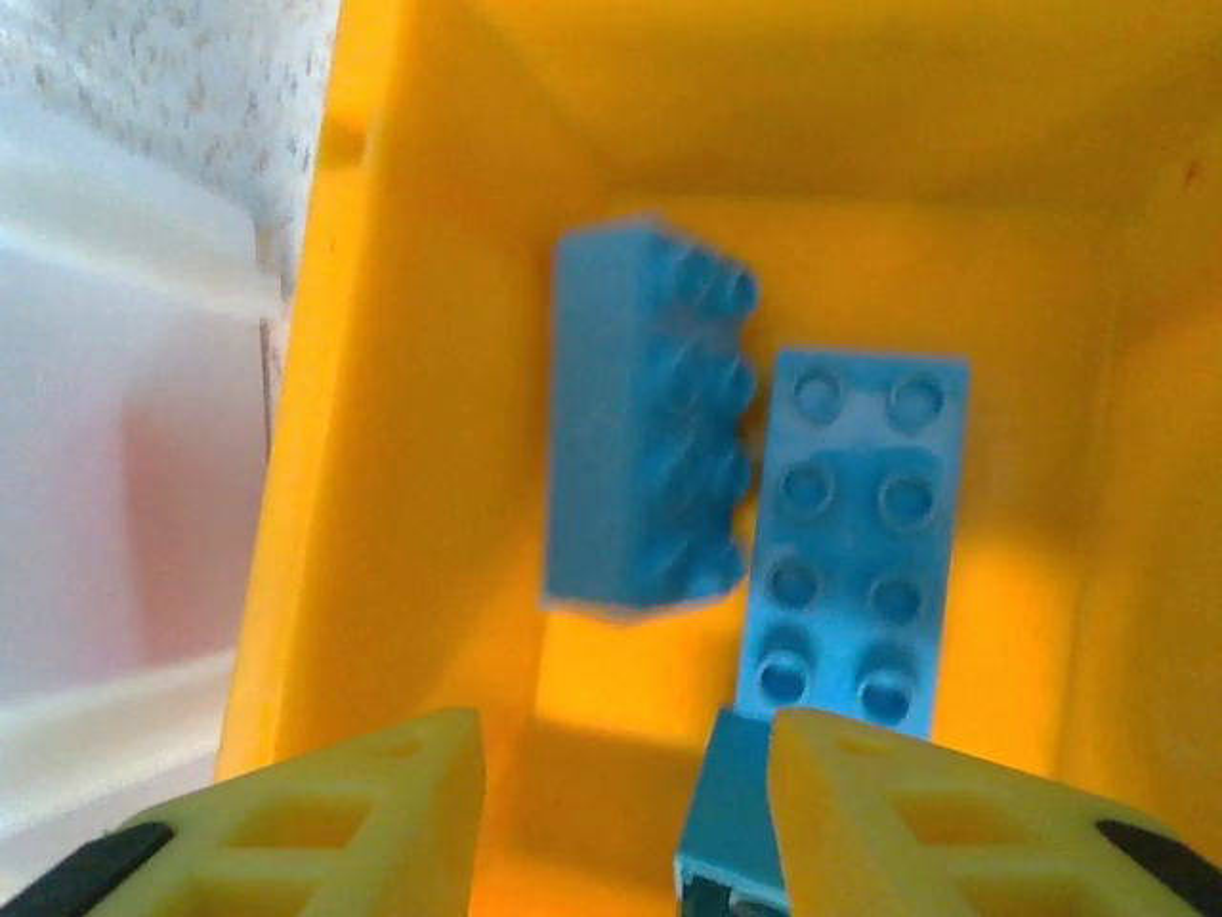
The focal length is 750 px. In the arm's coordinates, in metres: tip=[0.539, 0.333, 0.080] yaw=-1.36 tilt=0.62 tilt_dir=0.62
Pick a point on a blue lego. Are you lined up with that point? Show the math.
Blue lego: at (728, 864)
Where the gripper would land if lowered vertically: (704, 668)
Gap right in the image: about 0.009 m
Gap up in the image: about -0.025 m
Image right, in the arm's axes = (cos(yaw), sin(yaw)) = (cos(-1.36), sin(-1.36)) = (0.209, -0.978)
Image up, in the arm's axes = (-sin(yaw), cos(yaw)) = (0.978, 0.209)
Move = gap right * image right + gap up * image up = 0.009 * (0.209, -0.978) + (-0.025) * (0.978, 0.209) = (-0.023, -0.014) m
Goal = tip + move = (0.539, 0.333) + (-0.023, -0.014) = (0.516, 0.319) m
Length of the move = sqrt((-0.023)^2 + (-0.014)^2) = 0.027 m
Lined up (within 0.02 m)? 0.027 >= 0.02, so no
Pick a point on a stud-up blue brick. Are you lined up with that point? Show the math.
Stud-up blue brick: at (652, 371)
Where the gripper would land if lowered vertically: (704, 668)
Gap right in the image: about 0.001 m
Gap up in the image: about 0.051 m
Image right, in the arm's axes = (cos(yaw), sin(yaw)) = (cos(-1.36), sin(-1.36)) = (0.209, -0.978)
Image up, in the arm's axes = (-sin(yaw), cos(yaw)) = (0.978, 0.209)
Move = gap right * image right + gap up * image up = 0.001 * (0.209, -0.978) + 0.051 * (0.978, 0.209) = (0.050, 0.010) m
Goal = tip + move = (0.539, 0.333) + (0.050, 0.010) = (0.589, 0.343) m
Length of the move = sqrt(0.050^2 + 0.010^2) = 0.051 m
Lined up (within 0.02 m)? 0.051 >= 0.02, so no
